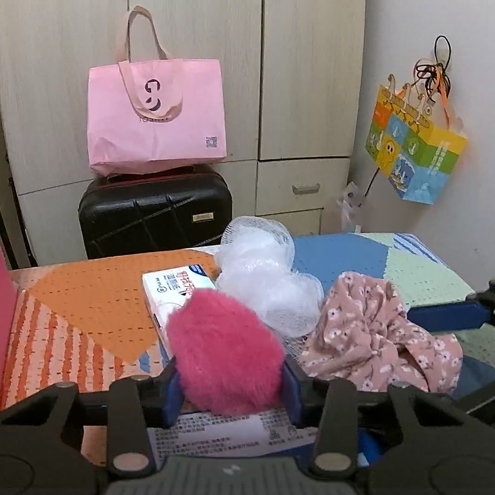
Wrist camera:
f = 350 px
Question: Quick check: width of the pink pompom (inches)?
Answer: 1.7 in

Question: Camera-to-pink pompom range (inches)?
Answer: 5.3 in

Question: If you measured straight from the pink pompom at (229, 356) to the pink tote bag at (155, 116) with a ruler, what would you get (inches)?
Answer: 28.1 in

